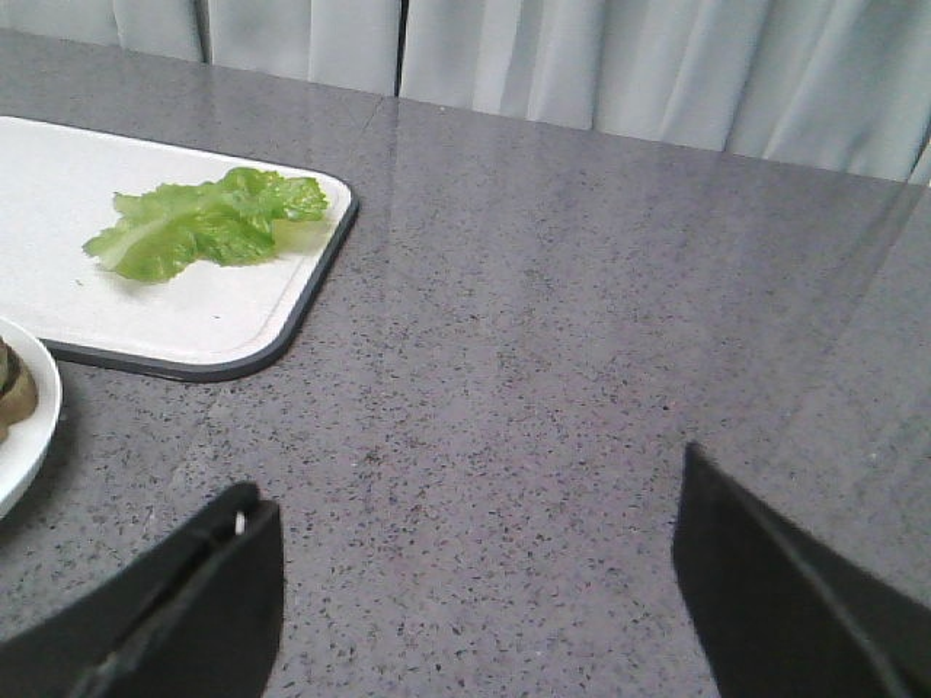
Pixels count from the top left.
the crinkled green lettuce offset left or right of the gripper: left 0.181 m
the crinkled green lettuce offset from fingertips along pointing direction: 0.333 m
